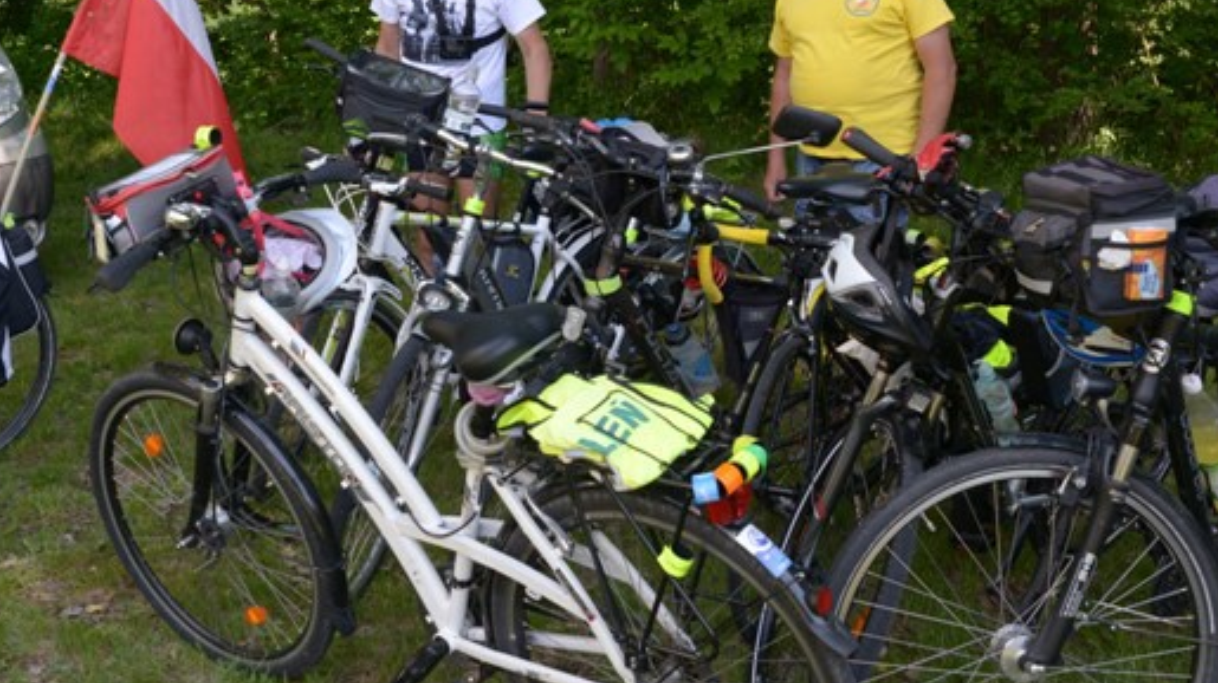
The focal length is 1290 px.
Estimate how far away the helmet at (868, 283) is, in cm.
260.4
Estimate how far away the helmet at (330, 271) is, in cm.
324.6
